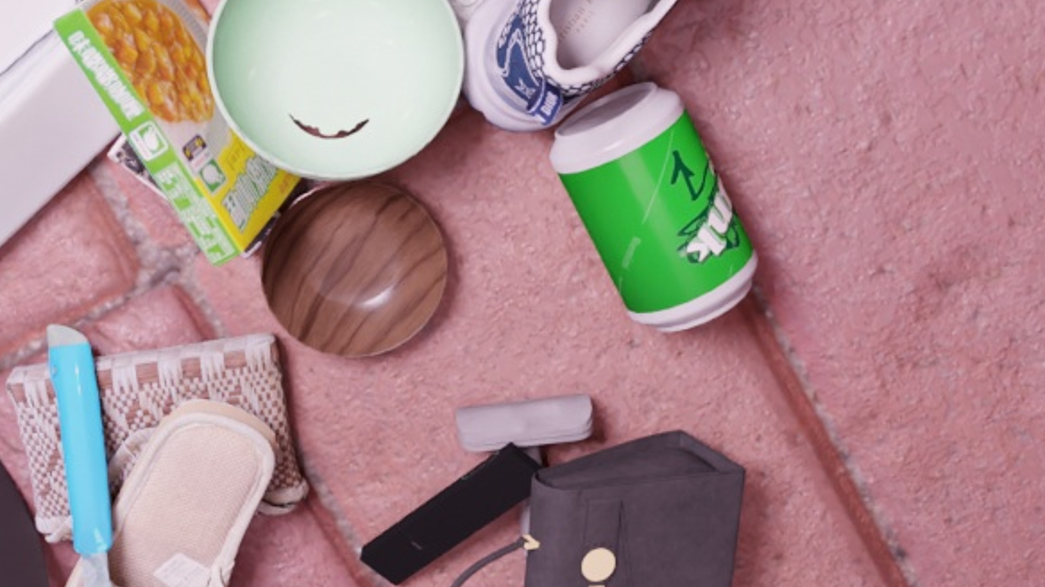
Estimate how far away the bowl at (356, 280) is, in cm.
105.6
